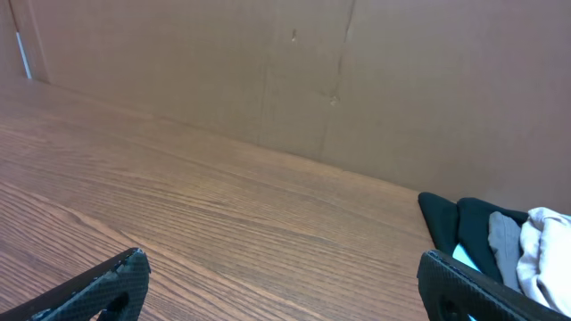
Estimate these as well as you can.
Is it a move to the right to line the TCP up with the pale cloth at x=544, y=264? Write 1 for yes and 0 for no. 1
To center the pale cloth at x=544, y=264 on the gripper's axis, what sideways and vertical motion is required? You'd move 30 centimetres to the right and 18 centimetres down.
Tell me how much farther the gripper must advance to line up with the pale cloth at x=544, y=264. 18 centimetres from the fingertips.
